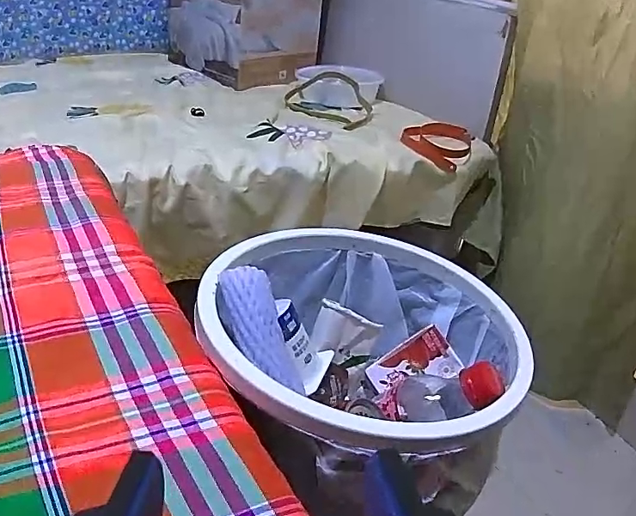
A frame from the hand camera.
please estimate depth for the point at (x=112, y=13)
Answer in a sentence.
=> The camera is separated from the point at (x=112, y=13) by 144 centimetres.
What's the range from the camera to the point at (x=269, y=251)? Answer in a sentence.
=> The point at (x=269, y=251) is at a depth of 44 centimetres.
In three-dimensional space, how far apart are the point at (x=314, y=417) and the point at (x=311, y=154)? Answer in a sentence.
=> Measured in 3D, the distance from the point at (x=314, y=417) to the point at (x=311, y=154) is 69 centimetres.
